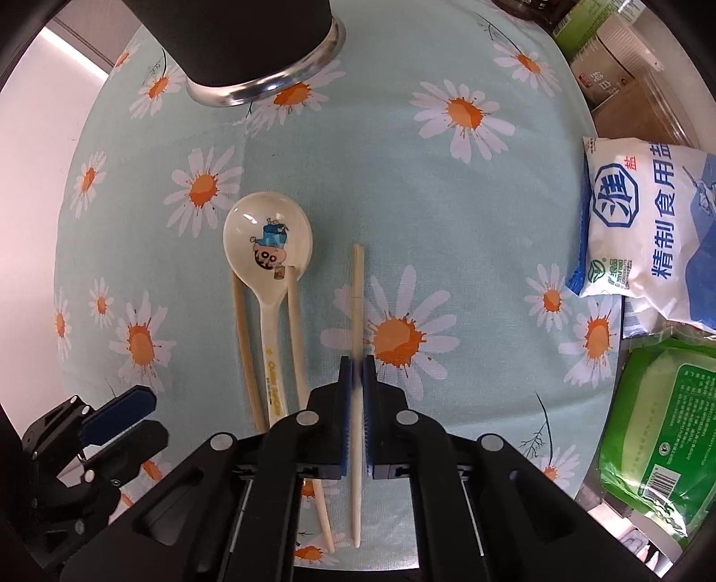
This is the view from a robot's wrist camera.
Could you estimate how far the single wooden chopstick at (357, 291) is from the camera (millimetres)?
116 mm
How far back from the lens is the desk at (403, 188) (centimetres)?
11.6 cm
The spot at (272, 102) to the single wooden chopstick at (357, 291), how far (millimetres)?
113 mm
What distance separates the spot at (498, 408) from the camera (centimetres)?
11.7 cm
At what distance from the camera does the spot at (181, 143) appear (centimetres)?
11.9 cm
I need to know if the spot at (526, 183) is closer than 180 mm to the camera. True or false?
True
